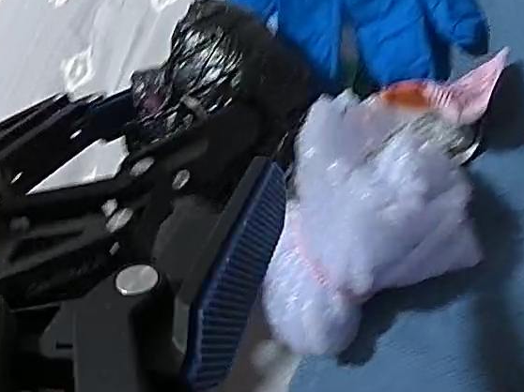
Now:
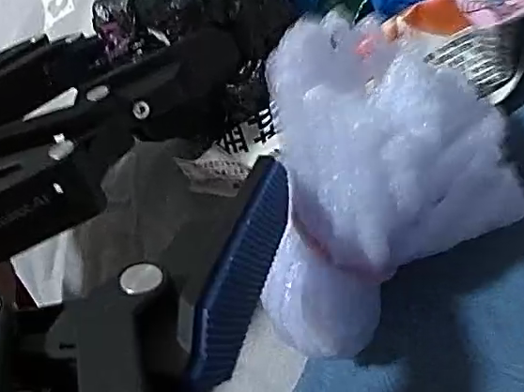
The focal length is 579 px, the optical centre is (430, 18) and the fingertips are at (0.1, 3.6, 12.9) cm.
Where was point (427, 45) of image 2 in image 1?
[397, 112]
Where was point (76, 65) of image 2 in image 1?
[100, 123]
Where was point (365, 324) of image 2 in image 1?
[349, 333]
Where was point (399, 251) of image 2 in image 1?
[380, 281]
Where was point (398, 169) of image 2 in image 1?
[389, 218]
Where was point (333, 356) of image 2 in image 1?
[323, 354]
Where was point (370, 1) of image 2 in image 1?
[377, 81]
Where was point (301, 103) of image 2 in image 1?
[317, 166]
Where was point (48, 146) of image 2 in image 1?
[103, 213]
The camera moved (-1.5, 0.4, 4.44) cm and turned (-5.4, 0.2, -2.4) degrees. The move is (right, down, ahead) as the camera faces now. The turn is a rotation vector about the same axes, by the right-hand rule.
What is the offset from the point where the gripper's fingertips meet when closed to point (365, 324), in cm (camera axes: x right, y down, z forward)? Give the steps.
In image 1: (349, 333)
Lens distortion: too large to triangulate
Depth by eye ≈ 11.9 cm
Right of the camera ≈ -1.5 cm
Down from the camera ≈ 7.0 cm
Offset = (right, down, depth) - fingertips = (-1.5, 7.0, 11.9) - (0.1, 3.6, 12.9) = (-1.6, 3.4, -1.0) cm
Is that point where the fingertips would close? no
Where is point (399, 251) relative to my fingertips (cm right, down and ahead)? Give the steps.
In image 1: (380, 281)
Lens distortion: too large to triangulate
Depth by eye ≈ 11.8 cm
Right of the camera ≈ -0.7 cm
Down from the camera ≈ 5.1 cm
Offset = (right, down, depth) - fingertips = (-0.7, 5.1, 11.8) - (0.1, 3.6, 12.9) = (-0.8, 1.5, -1.1) cm
Is that point where the fingertips would close? maybe
